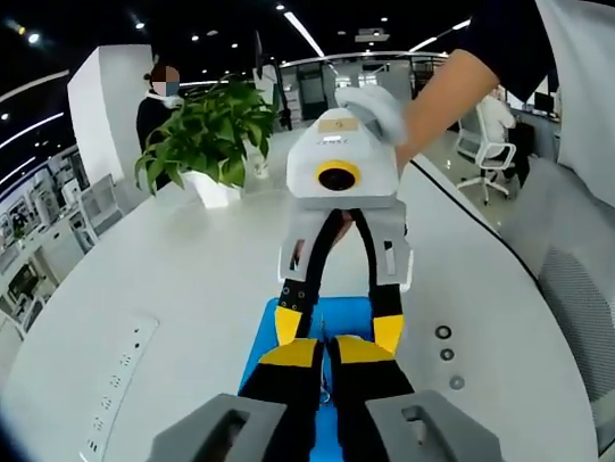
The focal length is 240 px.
Query: Can you measure the potted plant at (210, 137) to the spot at (446, 114)?
Result: about 46.5 cm
Query: Can you measure the spot at (242, 295) to the spot at (460, 371)?
Result: about 30.4 cm
Query: Can you measure the spot at (231, 102) to the spot at (379, 229)?
Result: about 53.4 cm
Query: Can you measure the spot at (305, 233) to the spot at (479, 378)?
Result: about 22.9 cm
Query: Report the depth value at the spot at (231, 102).
Result: about 52.1 cm
Query: So how far away from us is the potted plant at (210, 137) in this picture?
Result: about 48.0 cm
Query: How far back from the lens is the spot at (242, 295)?
Result: about 34.1 cm
Query: Tell me how far into the scene the spot at (379, 229) sits, measured from the camera.
Result: about 17.2 cm
